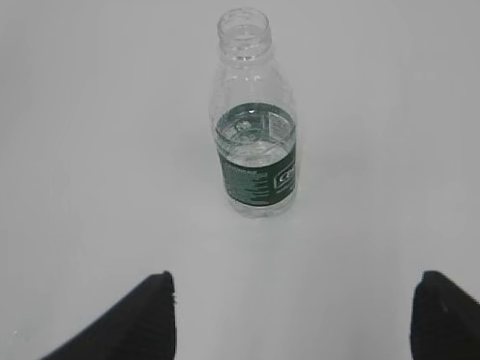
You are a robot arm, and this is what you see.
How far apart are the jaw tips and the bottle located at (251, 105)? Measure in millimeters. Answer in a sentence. It's 194 mm.
